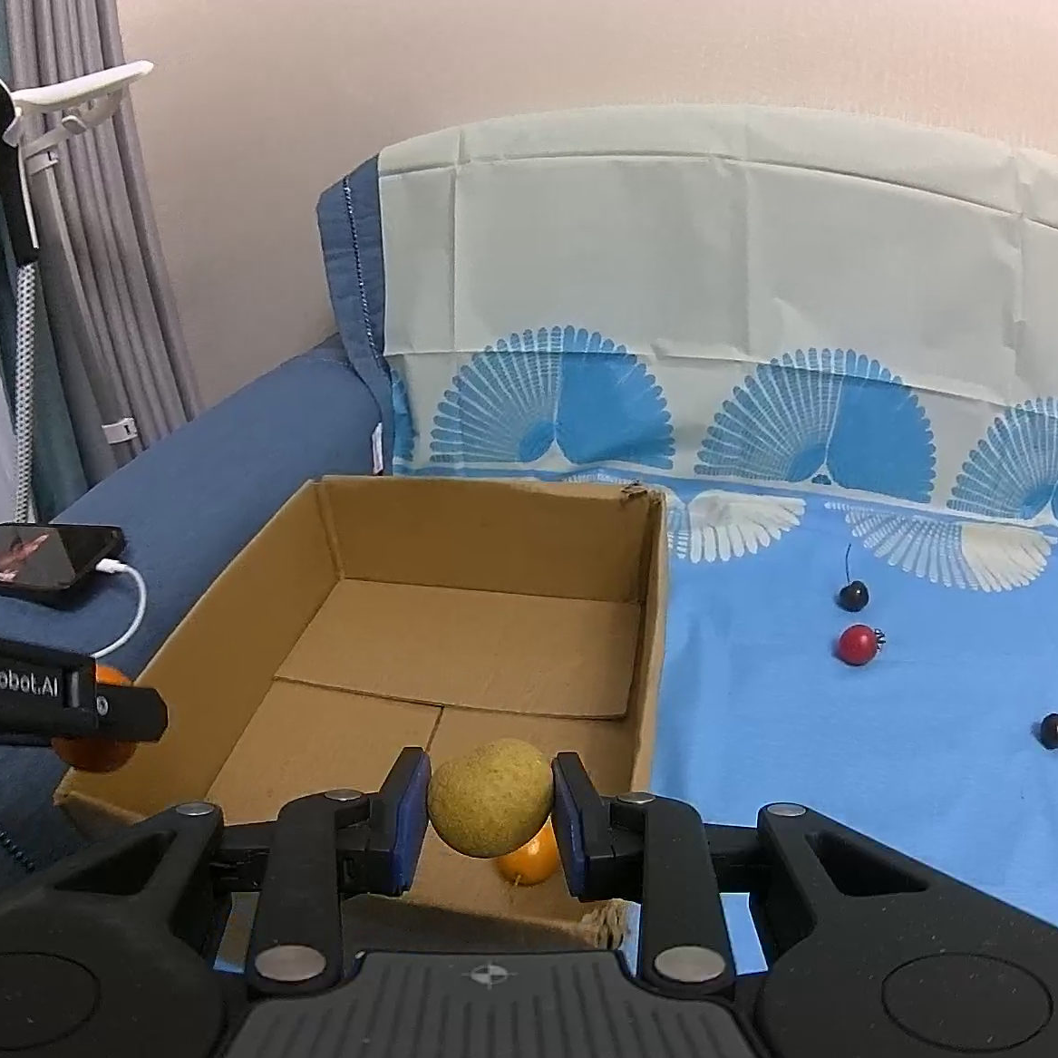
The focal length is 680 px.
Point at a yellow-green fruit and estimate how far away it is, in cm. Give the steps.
Location: (490, 800)
Edges: (432, 826), (550, 775)
Size in the image = √((550 − 432)² + (826 − 775)²) = 129 px
Physical size ≈ 2.4 cm
Depth = focal length × physical size ÷ size in the image = 680 × 2.4 ÷ 129 = 12.7 cm
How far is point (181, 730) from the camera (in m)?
0.386
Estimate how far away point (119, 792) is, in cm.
32.6
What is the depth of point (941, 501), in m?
0.624
